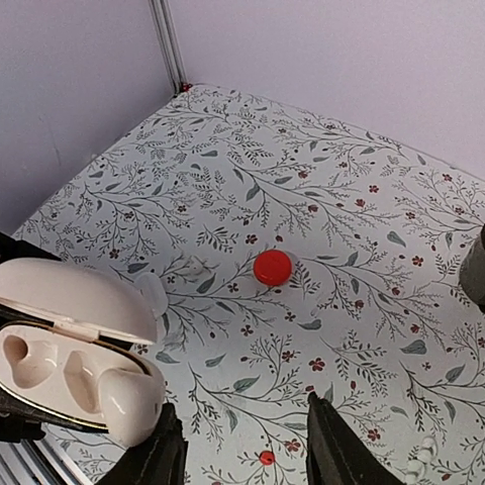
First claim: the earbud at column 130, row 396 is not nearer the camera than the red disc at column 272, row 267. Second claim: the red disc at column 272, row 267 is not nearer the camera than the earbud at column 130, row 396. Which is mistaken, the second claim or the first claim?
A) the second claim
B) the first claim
B)
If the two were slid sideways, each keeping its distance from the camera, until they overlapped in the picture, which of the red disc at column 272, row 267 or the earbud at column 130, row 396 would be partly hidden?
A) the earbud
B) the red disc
B)
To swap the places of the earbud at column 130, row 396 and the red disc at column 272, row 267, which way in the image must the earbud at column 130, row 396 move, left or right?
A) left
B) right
B)
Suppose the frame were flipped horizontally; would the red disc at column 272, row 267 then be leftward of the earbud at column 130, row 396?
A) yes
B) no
A)
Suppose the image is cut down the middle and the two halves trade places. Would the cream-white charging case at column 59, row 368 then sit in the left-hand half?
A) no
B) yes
A)
